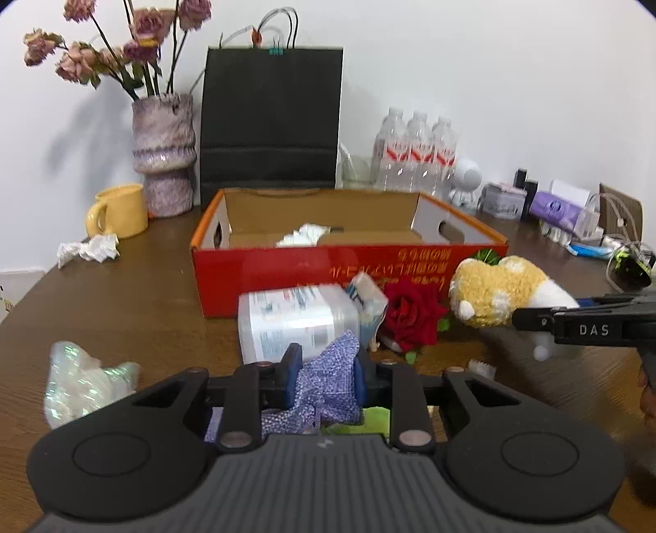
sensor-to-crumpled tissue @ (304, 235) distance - 38 cm
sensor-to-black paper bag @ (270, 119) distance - 50 cm
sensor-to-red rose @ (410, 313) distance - 23 cm
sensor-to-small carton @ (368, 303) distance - 22 cm
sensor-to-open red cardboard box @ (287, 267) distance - 26 cm
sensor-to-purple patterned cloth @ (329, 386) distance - 13 cm
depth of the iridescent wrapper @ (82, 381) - 13 cm
